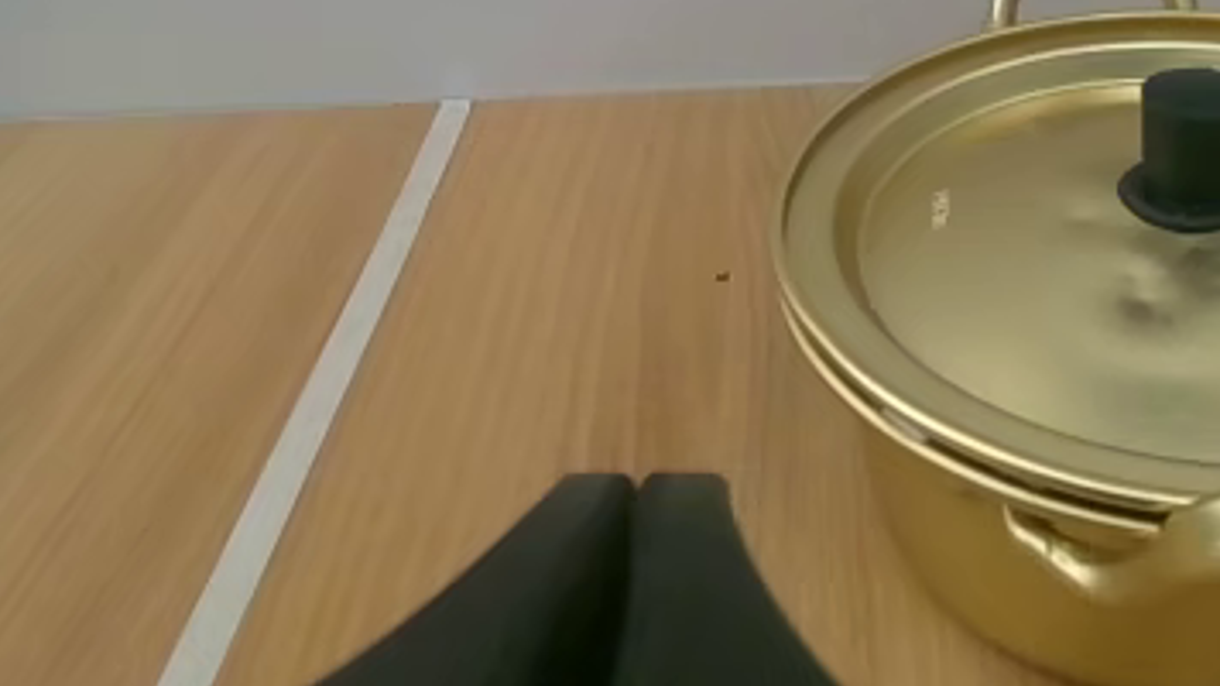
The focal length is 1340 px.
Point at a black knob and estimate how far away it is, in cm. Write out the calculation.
Position in the image: (1190, 183)
Endpoints: (1189, 70), (1189, 231)
Span in pixels = 231 - 70 = 161 px
Actual span: about 3.2 cm
Depth = focal length * actual span / span in pixels = 1340 * 3.2 / 161 = 26.6 cm
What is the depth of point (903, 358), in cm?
24.0
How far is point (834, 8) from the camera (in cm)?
46.6
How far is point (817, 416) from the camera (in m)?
0.333
